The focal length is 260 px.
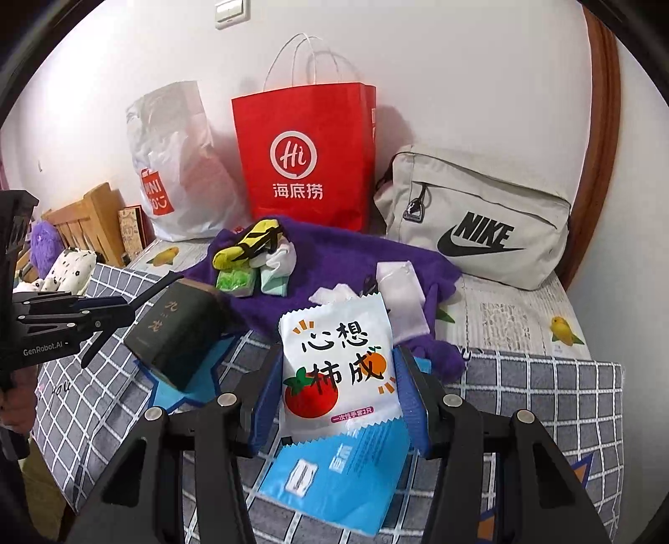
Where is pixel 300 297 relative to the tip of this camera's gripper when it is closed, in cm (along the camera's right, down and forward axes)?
(-5.3, -1.9, 21.4)

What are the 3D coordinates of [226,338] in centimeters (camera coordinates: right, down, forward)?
(-14.2, 6.7, 29.5)

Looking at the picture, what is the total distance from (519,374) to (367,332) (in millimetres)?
237

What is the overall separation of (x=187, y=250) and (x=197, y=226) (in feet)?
0.192

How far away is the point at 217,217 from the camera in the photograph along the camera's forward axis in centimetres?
45.0

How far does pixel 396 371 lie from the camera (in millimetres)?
107

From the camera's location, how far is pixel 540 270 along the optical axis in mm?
332

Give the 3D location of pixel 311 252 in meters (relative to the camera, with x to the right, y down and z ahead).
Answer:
(-0.047, -0.054, 0.425)

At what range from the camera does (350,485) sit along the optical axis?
132 mm

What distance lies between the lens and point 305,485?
132 millimetres

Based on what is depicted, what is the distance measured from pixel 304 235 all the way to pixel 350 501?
396mm

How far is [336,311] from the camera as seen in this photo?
0.124 m

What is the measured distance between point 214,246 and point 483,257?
0.421 m

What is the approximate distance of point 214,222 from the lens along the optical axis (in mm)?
452

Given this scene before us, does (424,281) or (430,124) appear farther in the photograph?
(430,124)

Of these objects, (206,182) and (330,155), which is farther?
(206,182)

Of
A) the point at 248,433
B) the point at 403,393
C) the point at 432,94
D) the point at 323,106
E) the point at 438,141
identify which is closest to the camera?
the point at 248,433

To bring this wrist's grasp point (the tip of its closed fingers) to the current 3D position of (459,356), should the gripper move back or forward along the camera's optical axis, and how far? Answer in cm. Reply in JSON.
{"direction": "forward", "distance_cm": 12.7}

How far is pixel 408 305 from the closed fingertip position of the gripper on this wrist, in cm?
16.9

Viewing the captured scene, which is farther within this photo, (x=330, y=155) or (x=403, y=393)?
(x=330, y=155)

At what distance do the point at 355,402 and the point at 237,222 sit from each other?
0.479m

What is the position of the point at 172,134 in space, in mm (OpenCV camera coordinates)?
(-290, -260, 319)

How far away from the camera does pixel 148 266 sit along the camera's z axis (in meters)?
0.423

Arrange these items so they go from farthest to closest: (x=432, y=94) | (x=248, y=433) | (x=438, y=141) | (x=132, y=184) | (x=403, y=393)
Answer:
(x=132, y=184) > (x=438, y=141) > (x=432, y=94) > (x=403, y=393) > (x=248, y=433)

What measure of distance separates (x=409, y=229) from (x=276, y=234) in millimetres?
201

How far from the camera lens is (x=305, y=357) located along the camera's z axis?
10.9cm

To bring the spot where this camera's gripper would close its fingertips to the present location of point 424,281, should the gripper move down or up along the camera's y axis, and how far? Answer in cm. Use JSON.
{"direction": "up", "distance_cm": 4.1}
